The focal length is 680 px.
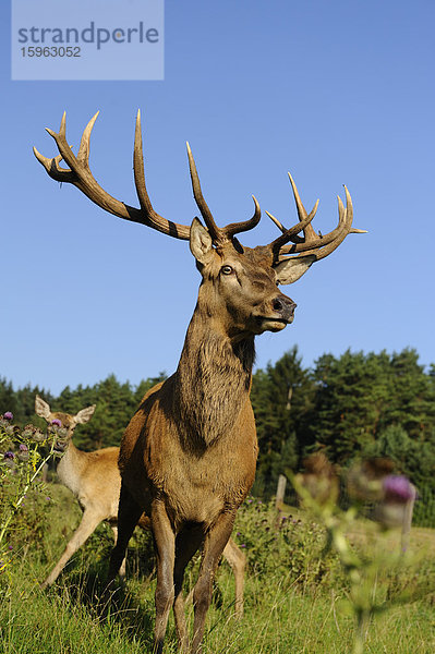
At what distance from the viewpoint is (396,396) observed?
52062 mm

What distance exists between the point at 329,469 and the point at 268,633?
378cm

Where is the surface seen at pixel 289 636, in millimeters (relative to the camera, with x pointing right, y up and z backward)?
(474, -2037, -4484)

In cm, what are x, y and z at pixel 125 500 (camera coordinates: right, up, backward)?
(-66, -126, -491)

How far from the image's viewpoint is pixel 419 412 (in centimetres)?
5253

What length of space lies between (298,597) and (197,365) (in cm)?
316

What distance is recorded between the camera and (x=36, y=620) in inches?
142

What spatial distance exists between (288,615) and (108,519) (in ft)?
9.60

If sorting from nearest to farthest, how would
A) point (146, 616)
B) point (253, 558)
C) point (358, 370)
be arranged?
point (146, 616) → point (253, 558) → point (358, 370)

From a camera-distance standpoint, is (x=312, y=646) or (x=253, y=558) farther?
(x=253, y=558)

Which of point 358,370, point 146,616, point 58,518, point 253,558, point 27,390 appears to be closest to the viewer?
point 146,616

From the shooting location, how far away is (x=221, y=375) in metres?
3.73

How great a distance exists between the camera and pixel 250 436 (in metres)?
4.16

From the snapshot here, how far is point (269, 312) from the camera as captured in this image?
11.6 feet

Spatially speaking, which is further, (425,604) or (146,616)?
(425,604)

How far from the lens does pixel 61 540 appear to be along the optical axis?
25.0ft

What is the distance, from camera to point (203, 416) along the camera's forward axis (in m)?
3.71

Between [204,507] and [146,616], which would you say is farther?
[146,616]

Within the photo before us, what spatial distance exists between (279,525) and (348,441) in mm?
35921

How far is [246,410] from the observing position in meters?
4.28

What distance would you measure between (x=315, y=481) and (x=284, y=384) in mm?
46932

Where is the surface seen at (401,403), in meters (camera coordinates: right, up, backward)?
(14.20, -5.92, -52.44)

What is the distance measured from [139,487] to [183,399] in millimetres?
845
